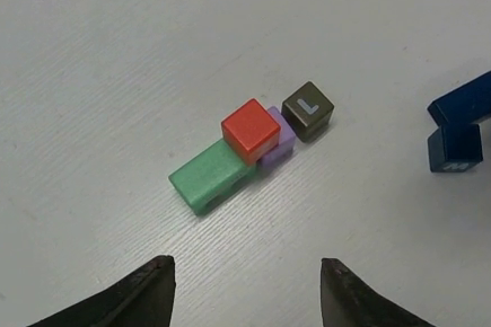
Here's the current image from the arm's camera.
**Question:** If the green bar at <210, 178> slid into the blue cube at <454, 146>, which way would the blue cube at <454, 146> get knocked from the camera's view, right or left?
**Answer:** right

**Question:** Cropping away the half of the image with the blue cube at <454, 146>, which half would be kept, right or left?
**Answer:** left

